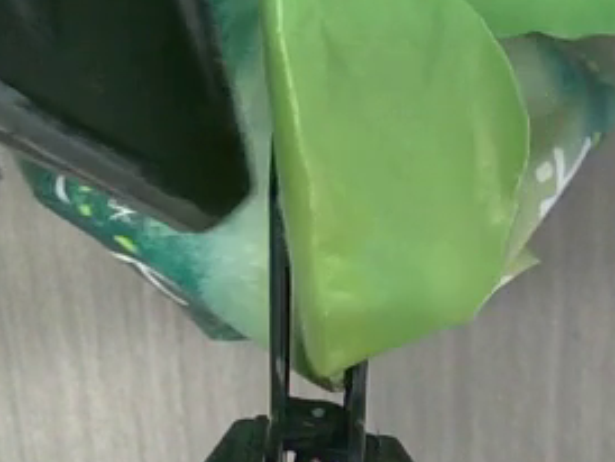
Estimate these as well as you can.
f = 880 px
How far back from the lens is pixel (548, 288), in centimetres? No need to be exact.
Roughly 31 cm.
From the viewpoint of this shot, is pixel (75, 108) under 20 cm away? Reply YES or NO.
YES.
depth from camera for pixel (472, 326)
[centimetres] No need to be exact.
Roughly 31 cm.
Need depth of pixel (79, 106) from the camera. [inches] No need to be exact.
Roughly 4 in.
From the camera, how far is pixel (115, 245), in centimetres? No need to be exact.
Roughly 17 cm.
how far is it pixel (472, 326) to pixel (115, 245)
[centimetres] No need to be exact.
Roughly 17 cm.
